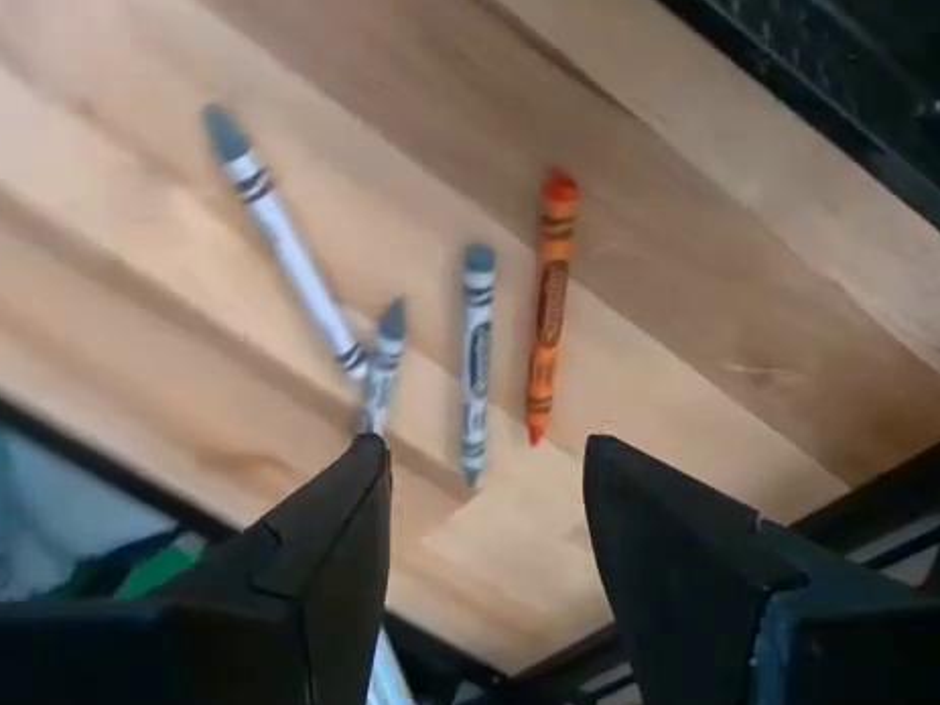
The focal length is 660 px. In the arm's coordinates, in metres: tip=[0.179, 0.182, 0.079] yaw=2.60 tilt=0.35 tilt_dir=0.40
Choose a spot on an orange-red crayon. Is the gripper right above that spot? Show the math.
Orange-red crayon: at (559, 196)
Where the gripper would land: (542, 231)
Offset right in the picture ≈ 0.004 m
Offset up in the picture ≈ 0.011 m
Picture right, in the arm's axes = (cos(yaw), sin(yaw)) = (cos(2.60), sin(2.60)) = (-0.857, 0.516)
Picture up, in the arm's axes = (-sin(yaw), cos(yaw)) = (-0.516, -0.857)
Move = offset right * picture right + offset up * picture up = 0.004 * (-0.857, 0.516) + 0.011 * (-0.516, -0.857) = (-0.009, -0.007) m
New position = tip + move = (0.179, 0.182) + (-0.009, -0.007) = (0.170, 0.175) m
Length of the move = sqrt((-0.009)^2 + (-0.007)^2) = 0.011 m
Lined up (within 0.02 m)? 0.011 < 0.02, so yes
